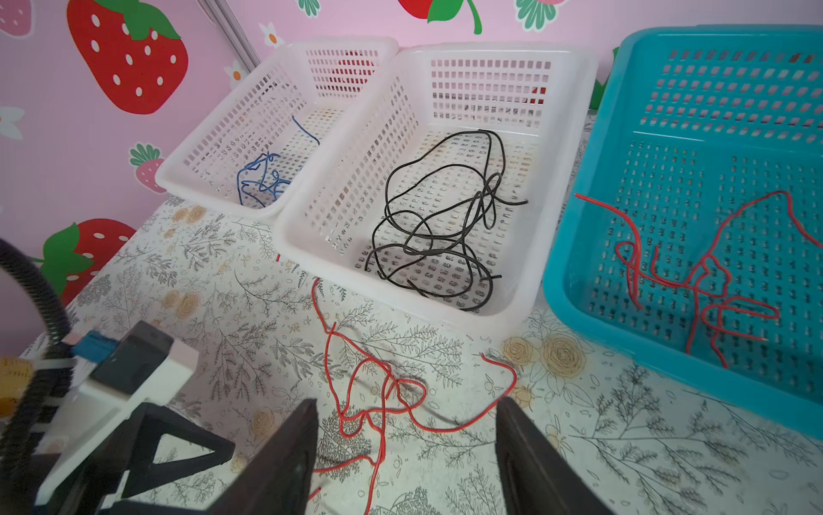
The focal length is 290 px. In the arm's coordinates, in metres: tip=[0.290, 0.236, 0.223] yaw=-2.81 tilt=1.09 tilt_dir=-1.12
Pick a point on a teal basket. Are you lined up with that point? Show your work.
Teal basket: pixel (667, 370)
Spot straight below the gripper: (458, 450)
Offset right in the picture: about 0.134 m
Offset up in the picture: about 0.032 m
Picture right, in the arm's axes = (cos(yaw), sin(yaw)) = (cos(-2.81), sin(-2.81)) = (-0.946, -0.326)
Picture up, in the arm's axes = (-sin(yaw), cos(yaw)) = (0.326, -0.946)
Move = offset right * picture right + offset up * picture up = 0.134 * (-0.946, -0.326) + 0.032 * (0.326, -0.946) = (-0.116, -0.074) m
Target = tip + move = (0.290, 0.236) + (-0.116, -0.074) = (0.174, 0.162) m
Length of the move = sqrt((-0.116)^2 + (-0.074)^2) = 0.138 m
Lined up (within 0.02 m)? 0.138 >= 0.02, so no
